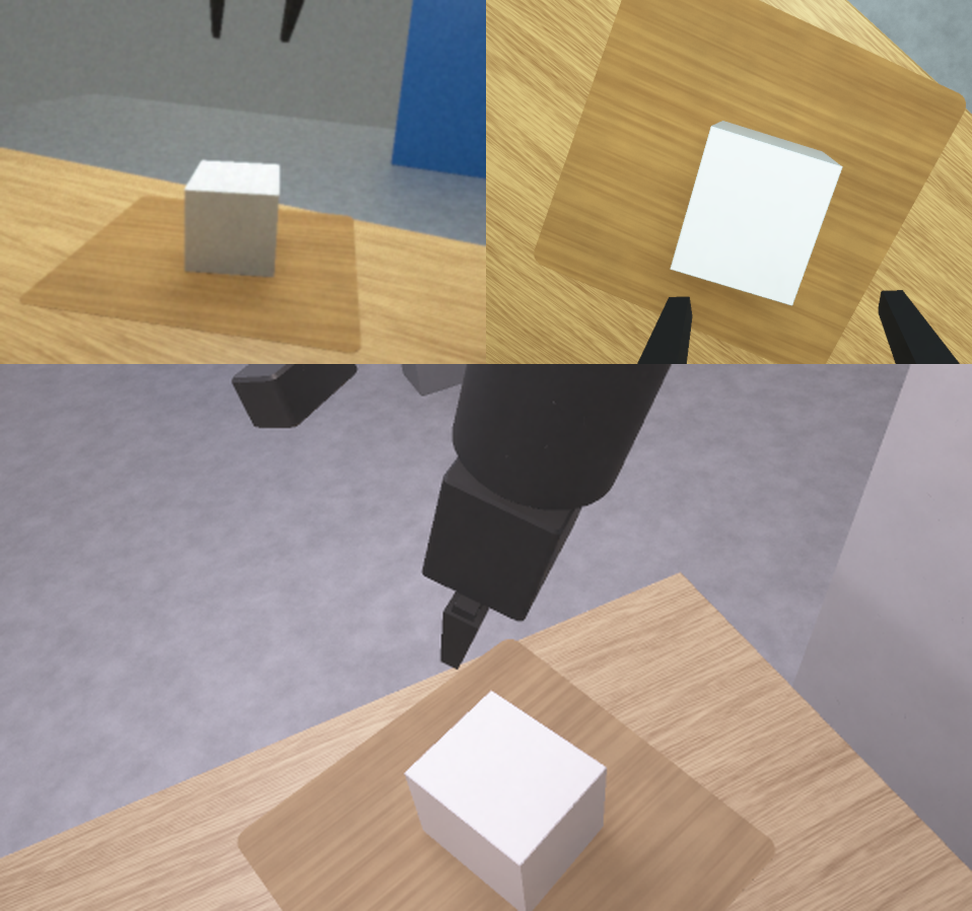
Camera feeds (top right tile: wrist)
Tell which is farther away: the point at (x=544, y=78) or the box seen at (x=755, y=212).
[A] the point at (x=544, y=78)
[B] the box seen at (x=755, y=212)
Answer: A
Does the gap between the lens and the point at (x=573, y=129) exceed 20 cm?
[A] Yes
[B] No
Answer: A
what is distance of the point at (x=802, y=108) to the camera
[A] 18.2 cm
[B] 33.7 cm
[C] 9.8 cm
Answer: B
